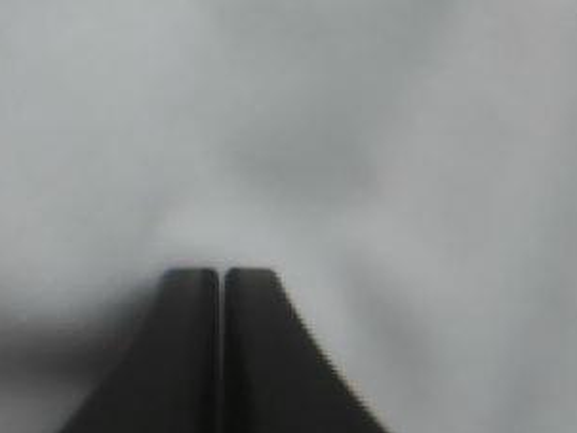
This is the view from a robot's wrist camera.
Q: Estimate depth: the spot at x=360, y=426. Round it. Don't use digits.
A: eight centimetres
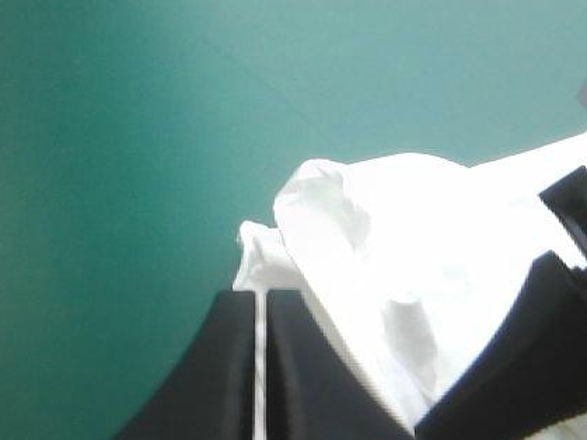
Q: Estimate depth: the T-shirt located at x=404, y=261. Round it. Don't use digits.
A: thirty-six centimetres
